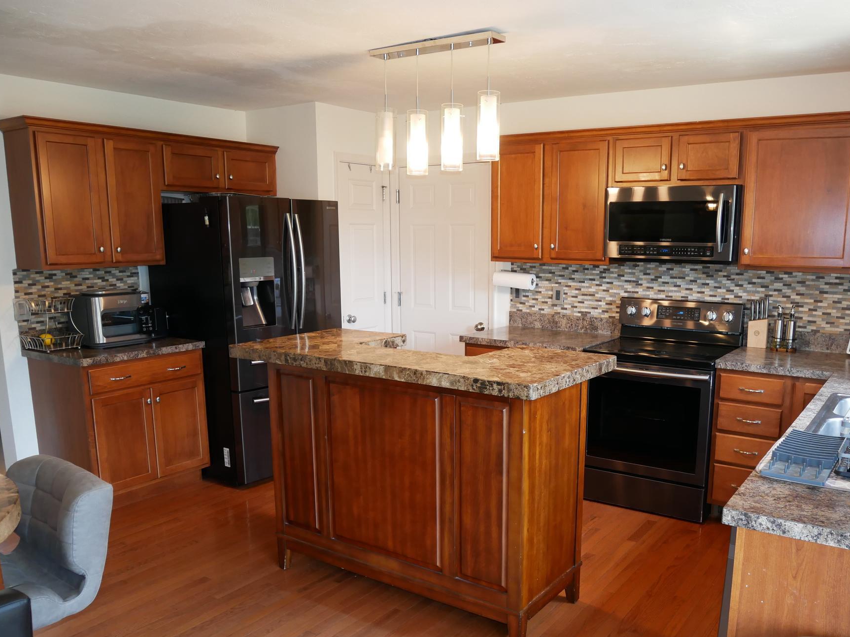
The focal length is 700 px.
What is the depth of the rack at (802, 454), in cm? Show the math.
Opposite edges: (761, 474), (843, 438)
True span ≈ 26.4 cm
Apparent span = √((843 − 761)² + (474 − 438)²) = 90 px
Depth = focal length × true span ÷ apparent span = 700 × 26.4 ÷ 90 = 205.3 cm
